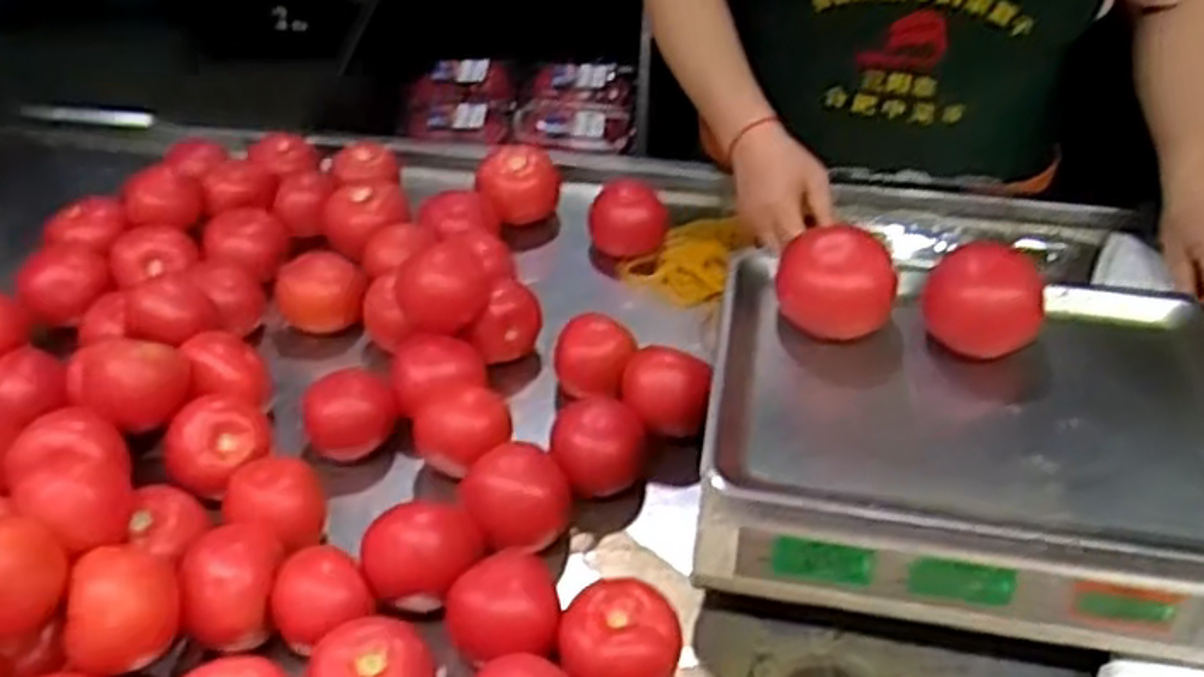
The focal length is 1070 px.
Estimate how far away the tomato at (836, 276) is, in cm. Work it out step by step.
Edge pixels: (774, 282), (897, 282)
Actual span ≈ 8.6 cm
Span in pixels = 897 - 774 = 123 px
Distance = focal length × actual span / span in pixels = 1070 × 8.6 / 123 = 74.8 cm
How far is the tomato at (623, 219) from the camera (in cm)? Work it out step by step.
Edge pixels: (588, 219), (669, 219)
Actual span ≈ 7.3 cm
Span in pixels = 669 - 588 = 81 px
Distance = focal length × actual span / span in pixels = 1070 × 7.3 / 81 = 96.4 cm
